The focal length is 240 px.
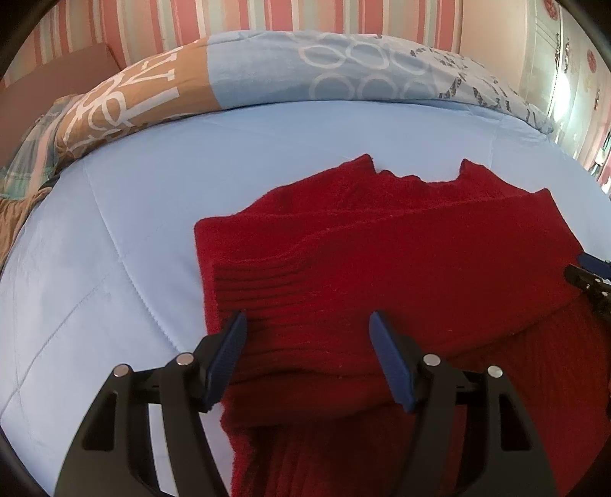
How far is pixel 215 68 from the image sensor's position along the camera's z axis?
13.39 inches

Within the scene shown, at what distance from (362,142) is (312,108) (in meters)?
0.169

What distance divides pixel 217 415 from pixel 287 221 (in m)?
0.133

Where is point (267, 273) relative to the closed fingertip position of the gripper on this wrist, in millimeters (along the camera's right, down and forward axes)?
(-22, -22, 0)

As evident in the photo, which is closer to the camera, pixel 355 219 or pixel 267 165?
pixel 355 219

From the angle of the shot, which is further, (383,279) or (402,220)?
(402,220)

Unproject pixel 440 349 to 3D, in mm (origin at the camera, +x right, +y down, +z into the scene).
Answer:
(69, 50, 98)

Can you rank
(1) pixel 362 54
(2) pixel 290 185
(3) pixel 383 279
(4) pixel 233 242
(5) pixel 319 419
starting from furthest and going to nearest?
1. (1) pixel 362 54
2. (2) pixel 290 185
3. (4) pixel 233 242
4. (3) pixel 383 279
5. (5) pixel 319 419

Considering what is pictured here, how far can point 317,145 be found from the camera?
273 millimetres

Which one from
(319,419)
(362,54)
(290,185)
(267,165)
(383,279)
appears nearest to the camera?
(319,419)

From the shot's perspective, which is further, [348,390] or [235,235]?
[235,235]

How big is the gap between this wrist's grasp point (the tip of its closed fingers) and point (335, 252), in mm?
40

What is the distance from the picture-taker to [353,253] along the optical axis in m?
0.140

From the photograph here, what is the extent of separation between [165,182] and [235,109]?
25.7 cm

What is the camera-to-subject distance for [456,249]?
13.5 centimetres

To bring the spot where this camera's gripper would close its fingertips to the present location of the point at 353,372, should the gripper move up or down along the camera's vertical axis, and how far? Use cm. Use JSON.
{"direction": "down", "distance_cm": 2.2}

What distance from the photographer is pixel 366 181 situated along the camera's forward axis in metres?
0.200

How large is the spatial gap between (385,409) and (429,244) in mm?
104

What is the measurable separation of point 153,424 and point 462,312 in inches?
7.73

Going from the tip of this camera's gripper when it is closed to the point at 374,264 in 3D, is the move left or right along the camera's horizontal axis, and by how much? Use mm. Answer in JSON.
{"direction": "right", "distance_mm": 41}

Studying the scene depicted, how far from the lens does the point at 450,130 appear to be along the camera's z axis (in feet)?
1.069

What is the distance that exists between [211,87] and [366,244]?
1.465 ft

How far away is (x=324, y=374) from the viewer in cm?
9.9

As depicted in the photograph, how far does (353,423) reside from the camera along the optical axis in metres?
0.090

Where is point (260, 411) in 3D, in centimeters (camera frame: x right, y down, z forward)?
(-2.0, 7.1, 8.5)

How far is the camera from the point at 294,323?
11.4cm

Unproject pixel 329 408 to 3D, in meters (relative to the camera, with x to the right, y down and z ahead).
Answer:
(0.011, 0.070, 0.088)
